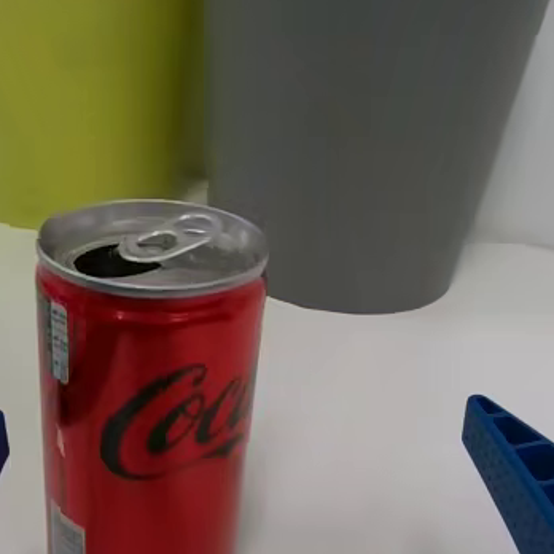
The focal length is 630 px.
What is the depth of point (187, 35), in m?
0.41
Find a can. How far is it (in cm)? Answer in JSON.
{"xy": [147, 417], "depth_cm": 12.9}
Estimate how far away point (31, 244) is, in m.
0.39
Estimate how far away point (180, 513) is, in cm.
14.3
